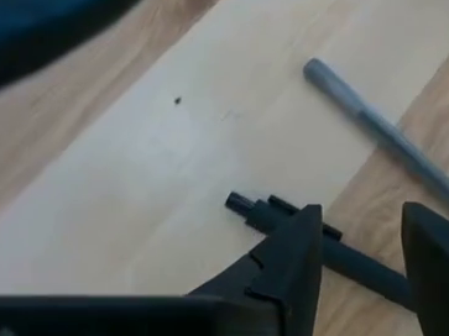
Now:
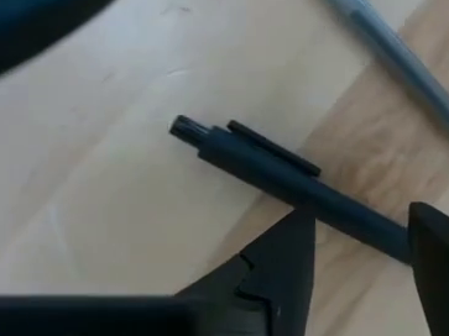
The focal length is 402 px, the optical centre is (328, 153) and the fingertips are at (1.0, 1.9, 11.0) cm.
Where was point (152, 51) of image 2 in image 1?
[211, 146]
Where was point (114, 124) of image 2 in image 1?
[182, 200]
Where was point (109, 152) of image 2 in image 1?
[177, 223]
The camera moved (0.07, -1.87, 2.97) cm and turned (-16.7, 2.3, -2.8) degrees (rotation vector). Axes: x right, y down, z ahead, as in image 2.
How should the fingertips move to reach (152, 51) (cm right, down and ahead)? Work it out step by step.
In image 1: (211, 146)
Lens distortion: small
With the camera's turn undone = (211, 146) rotated by (16.7, -2.3, 2.8) degrees = (190, 17)
Disparity in x = 190 - 152 = 38 px
Pixels from centre = 190 - 328 = -138 px
Depth = (focal length * move right - pixels from centre * move ahead) / disparity = (402 * 0.07 - (-138) * 2.97) / 38 = (28.14 - (-409.86)) / 38 = 438 / 38 = 11.5 cm
Right of the camera = (x - centre x) * depth / focal length = (152 - 328) * 11.5 / 402 = -5.0 cm
Down from the camera = (y - centre y) * depth / focal length = (51 - 153) * 11.5 / 402 = -2.9 cm
From the fingertips = (right, down, depth) - fingertips = (-5.0, -2.9, 11.5) - (1.0, 1.9, 11.0) = (-6.0, -4.8, 0.5) cm
Is that point where the fingertips would close? no
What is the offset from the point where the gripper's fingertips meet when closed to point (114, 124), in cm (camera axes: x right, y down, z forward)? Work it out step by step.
In image 1: (182, 200)
Lens distortion: small
With the camera's turn undone = (182, 200) rotated by (16.7, -2.3, 2.8) degrees = (162, 74)
Disparity in y = 74 - 124 = -50 px
Pixels from centre = 74 - 153 = -79 px
Depth = (focal length * move down - pixels from centre * move ahead) / disparity = (402 * (-1.87) - (-79) * 2.97) / (-50) = (-751.74 - (-234.63)) / (-50) = -517.11 / (-50) = 10.3 cm
Right of the camera = (x - centre x) * depth / focal length = (114 - 328) * 10.3 / 402 = -5.5 cm
Down from the camera = (y - centre y) * depth / focal length = (124 - 153) * 10.3 / 402 = -0.7 cm
From the fingertips = (right, down, depth) - fingertips = (-5.5, -0.7, 10.3) - (1.0, 1.9, 11.0) = (-6.5, -2.6, -0.7) cm
Is that point where the fingertips would close? no
